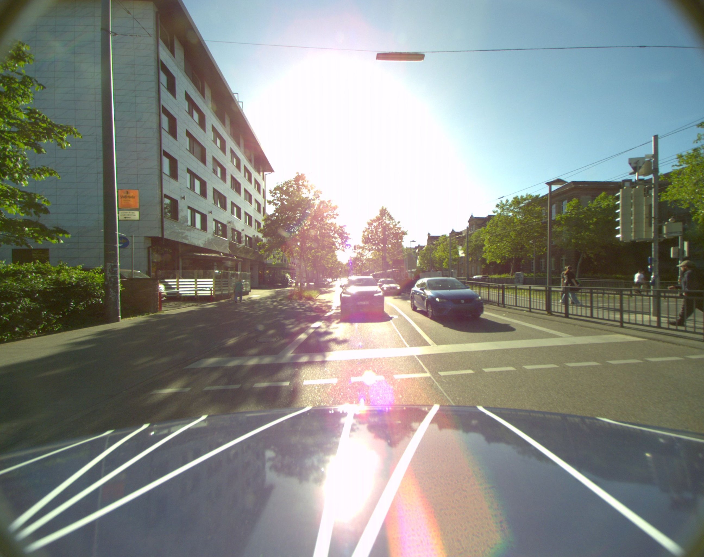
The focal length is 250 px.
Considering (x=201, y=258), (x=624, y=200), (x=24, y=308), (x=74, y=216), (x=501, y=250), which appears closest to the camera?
(x=24, y=308)

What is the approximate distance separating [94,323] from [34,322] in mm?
2055

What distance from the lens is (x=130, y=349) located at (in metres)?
5.94

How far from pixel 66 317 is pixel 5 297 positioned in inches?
57.4

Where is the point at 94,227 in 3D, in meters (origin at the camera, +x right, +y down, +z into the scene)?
(-16.64, -3.43, 15.87)

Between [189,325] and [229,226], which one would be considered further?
[229,226]

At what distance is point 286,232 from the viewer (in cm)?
2368

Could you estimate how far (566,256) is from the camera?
43543 millimetres

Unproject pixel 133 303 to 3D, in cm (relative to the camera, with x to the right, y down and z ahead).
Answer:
(-957, 98, 1077)

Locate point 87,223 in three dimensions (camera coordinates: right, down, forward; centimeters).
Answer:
(-1700, -367, 1583)

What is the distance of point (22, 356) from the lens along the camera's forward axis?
5.41 m

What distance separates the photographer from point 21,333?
6605mm

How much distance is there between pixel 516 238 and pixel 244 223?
1615 inches

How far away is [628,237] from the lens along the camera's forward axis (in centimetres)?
756

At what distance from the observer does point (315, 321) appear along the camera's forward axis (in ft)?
31.5

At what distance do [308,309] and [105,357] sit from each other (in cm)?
929

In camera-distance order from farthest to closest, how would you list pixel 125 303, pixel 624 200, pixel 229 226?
pixel 229 226 → pixel 125 303 → pixel 624 200

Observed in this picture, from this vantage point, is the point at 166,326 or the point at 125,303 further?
the point at 125,303

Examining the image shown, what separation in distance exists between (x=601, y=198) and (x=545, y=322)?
32.6 m

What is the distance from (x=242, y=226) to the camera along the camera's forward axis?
102ft

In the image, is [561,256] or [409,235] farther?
[561,256]

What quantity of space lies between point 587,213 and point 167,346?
127 feet

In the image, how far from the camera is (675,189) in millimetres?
19027
